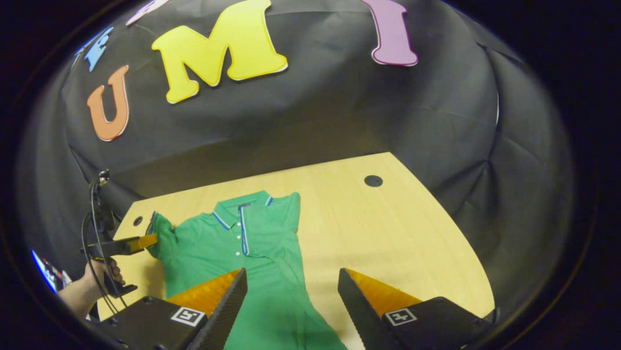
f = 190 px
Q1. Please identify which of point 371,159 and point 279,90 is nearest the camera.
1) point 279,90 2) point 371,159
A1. 1

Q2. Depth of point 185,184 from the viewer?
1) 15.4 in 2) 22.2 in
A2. 2

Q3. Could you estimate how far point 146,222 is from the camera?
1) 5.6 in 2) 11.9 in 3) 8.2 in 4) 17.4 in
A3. 4

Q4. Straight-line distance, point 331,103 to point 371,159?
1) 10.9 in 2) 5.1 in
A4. 1

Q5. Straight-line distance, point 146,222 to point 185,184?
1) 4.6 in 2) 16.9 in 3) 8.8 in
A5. 3

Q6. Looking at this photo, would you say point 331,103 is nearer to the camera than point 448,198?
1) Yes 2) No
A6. 1

